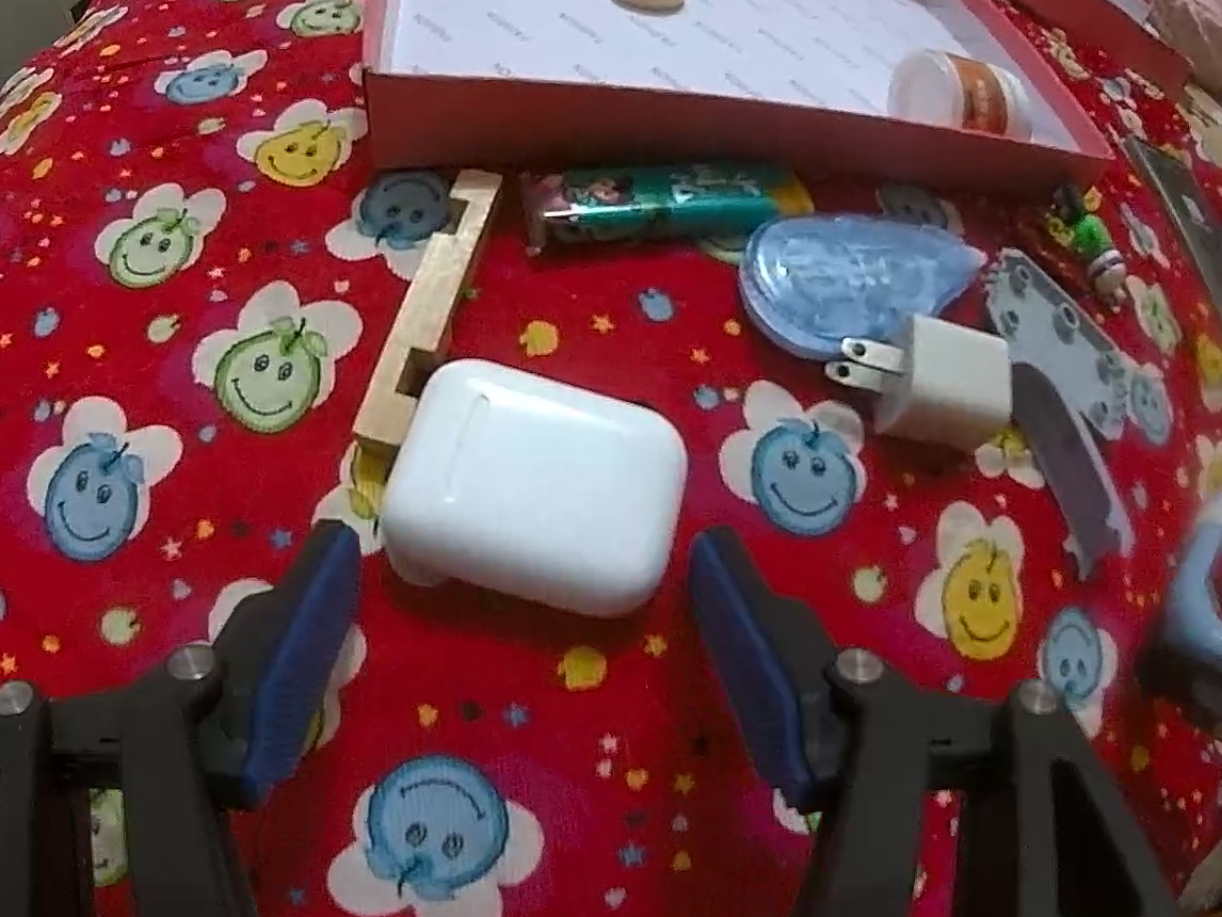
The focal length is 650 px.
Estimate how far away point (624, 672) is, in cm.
11.7
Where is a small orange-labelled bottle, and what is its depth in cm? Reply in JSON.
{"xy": [963, 91], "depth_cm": 15.9}
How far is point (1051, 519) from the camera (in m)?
0.131
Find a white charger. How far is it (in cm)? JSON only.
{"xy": [942, 379], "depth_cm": 12.5}
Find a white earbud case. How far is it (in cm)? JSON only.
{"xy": [536, 485], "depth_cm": 11.7}
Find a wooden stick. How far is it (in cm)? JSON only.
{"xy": [430, 309], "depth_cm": 14.4}
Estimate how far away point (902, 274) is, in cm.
15.3
